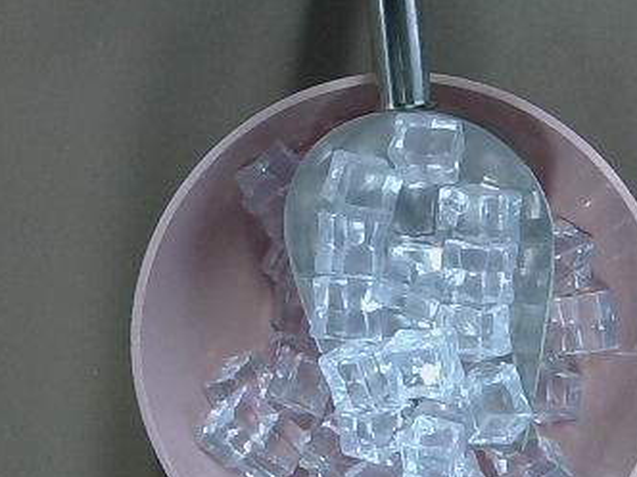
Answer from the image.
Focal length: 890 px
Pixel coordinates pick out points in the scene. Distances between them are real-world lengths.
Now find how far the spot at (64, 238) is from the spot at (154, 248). In the real scene, the spot at (154, 248) and the spot at (64, 238) are separated by 120 millimetres, point to point.
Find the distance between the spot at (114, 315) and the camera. The spot at (114, 315) sits 432 millimetres from the camera.
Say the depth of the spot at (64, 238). The distance between the lens and the spot at (64, 238) is 433 millimetres.
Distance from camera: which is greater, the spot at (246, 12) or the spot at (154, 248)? Looking at the spot at (246, 12) and the spot at (154, 248), the one further back is the spot at (246, 12).
